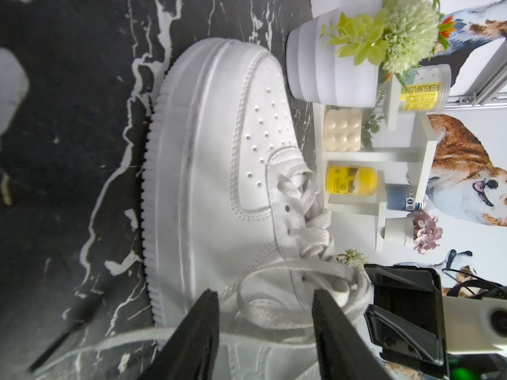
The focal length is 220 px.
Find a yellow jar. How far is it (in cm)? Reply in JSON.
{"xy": [351, 184], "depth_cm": 56.3}
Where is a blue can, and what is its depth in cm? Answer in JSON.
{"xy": [401, 198], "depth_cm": 54.3}
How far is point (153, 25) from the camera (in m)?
0.12
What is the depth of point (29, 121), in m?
0.08
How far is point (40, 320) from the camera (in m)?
0.08
